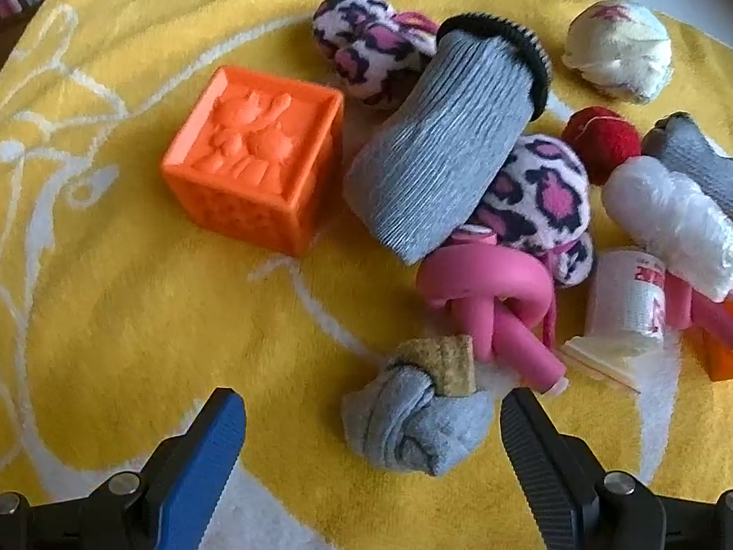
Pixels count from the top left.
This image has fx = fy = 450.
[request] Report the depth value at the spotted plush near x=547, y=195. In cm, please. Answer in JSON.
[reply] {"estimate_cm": 14.9}
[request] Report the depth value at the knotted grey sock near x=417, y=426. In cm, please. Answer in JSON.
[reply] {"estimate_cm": 13.9}
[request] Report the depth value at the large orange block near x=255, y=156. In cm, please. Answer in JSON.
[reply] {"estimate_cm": 14.6}
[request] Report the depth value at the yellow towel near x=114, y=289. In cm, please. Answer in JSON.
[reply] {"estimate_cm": 17.4}
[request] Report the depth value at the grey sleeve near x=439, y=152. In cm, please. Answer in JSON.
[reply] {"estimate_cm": 13.4}
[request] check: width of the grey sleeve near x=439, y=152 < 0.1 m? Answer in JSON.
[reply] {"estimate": true}
